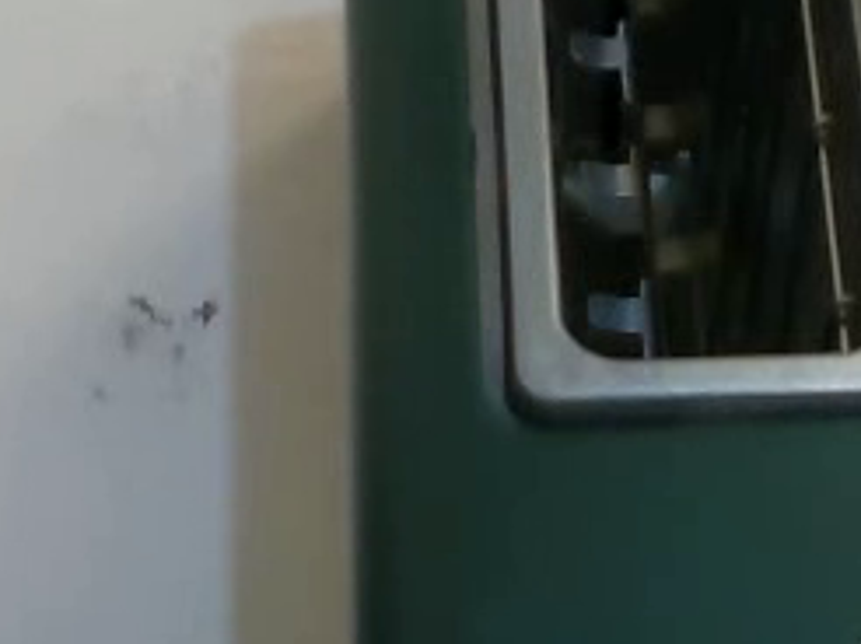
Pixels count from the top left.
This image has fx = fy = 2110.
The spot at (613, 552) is 16 centimetres above the tabletop.
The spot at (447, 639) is 16 centimetres above the tabletop.
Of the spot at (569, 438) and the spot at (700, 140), the spot at (700, 140) is lower.
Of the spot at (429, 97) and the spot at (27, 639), the spot at (429, 97) is higher.
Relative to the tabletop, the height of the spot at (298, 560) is 0 centimetres.
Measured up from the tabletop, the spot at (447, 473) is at 16 centimetres.
